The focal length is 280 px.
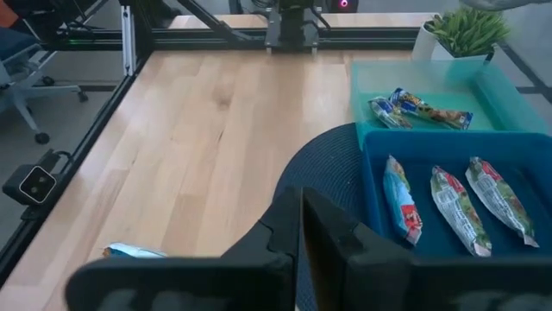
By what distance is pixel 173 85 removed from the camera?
2.029 feet

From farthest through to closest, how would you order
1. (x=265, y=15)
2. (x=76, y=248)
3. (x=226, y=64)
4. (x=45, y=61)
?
1. (x=45, y=61)
2. (x=265, y=15)
3. (x=226, y=64)
4. (x=76, y=248)

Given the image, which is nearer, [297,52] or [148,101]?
[148,101]

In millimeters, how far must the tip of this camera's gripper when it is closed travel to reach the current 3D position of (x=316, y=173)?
342

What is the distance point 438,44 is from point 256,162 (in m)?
0.44

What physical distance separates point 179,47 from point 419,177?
24.86 inches

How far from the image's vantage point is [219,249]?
37.3cm

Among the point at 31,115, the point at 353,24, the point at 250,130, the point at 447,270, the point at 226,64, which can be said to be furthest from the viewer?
the point at 31,115

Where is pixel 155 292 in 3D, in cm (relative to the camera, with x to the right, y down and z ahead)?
(-1.5, 1.7, 3.4)

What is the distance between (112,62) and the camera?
2304 mm

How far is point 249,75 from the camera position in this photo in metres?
0.63

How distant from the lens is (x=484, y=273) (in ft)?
0.11

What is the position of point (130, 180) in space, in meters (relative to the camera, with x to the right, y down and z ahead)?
(-0.237, 0.044, 0.452)

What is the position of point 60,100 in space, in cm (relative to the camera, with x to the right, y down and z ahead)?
(-155.5, -38.4, 198.9)

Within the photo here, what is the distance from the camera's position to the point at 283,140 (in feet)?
1.64

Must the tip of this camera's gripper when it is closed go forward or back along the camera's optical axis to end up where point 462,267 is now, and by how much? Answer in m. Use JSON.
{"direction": "back", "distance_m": 0.075}

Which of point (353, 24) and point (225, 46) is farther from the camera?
point (353, 24)

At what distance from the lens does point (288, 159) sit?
470mm

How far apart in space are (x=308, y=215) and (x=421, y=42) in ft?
2.13

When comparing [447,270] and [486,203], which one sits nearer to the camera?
[447,270]

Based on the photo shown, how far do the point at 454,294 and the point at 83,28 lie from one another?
38.75 inches

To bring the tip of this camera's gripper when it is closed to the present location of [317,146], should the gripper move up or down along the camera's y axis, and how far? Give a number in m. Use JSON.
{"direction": "up", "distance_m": 0.031}

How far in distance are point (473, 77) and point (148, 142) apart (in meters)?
0.64

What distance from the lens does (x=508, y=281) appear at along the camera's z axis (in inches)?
1.31

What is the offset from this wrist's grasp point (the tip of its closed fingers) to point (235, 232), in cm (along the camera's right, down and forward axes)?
(-6.7, 9.2, 27.8)

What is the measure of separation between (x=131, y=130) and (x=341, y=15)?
0.64 meters

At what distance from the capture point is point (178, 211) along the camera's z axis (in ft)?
1.35
